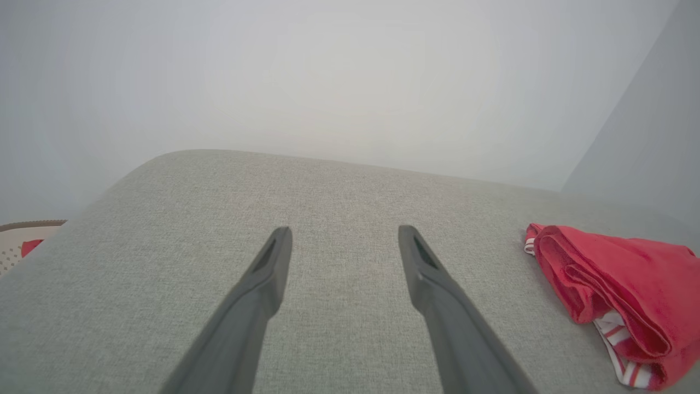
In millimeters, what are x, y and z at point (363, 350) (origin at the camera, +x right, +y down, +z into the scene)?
(10, 110, 205)

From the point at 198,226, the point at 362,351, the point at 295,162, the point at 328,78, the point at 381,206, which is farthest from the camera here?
the point at 328,78

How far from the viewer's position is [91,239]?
267mm

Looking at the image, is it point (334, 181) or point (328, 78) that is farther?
point (328, 78)

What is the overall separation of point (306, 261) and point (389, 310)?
0.298 feet

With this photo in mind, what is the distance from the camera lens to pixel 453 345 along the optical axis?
6.2 centimetres

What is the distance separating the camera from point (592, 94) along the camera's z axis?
0.62 m

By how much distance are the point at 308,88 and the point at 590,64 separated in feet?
2.11

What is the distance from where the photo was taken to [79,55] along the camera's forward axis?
21.18 inches

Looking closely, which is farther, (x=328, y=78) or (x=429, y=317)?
(x=328, y=78)

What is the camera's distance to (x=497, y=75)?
0.59 m

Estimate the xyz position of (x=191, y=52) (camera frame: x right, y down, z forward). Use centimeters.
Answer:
(-33.4, -32.9, 54.8)

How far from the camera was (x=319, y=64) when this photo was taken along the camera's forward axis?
0.57m

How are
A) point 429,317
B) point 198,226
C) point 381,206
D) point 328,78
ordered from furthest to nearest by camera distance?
1. point 328,78
2. point 381,206
3. point 198,226
4. point 429,317

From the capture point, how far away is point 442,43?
55.2 cm

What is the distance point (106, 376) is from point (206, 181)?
25.2cm

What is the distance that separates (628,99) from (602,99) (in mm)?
72

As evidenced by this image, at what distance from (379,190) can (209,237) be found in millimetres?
233

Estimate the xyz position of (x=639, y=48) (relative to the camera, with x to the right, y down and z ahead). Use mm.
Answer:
(655, -361, 557)

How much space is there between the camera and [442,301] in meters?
0.07

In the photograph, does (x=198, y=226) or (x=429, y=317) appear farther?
(x=198, y=226)

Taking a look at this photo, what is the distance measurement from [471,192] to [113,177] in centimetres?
88.1

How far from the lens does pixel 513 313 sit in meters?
0.25
